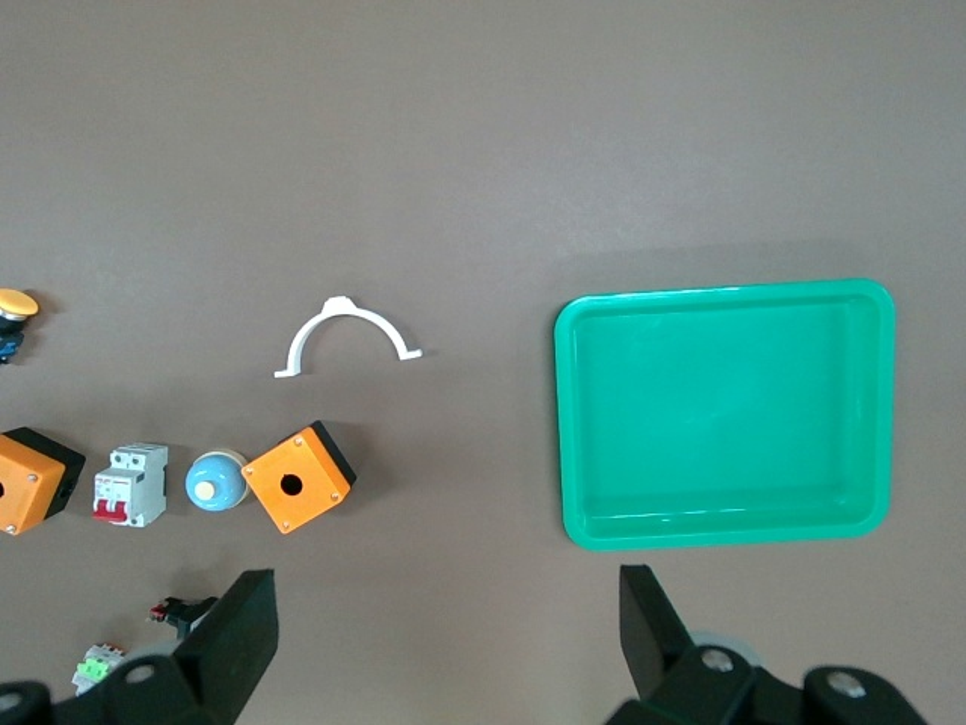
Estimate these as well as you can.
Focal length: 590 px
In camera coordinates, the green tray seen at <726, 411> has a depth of 60.6 cm.
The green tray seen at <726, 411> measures 33.2 cm across.
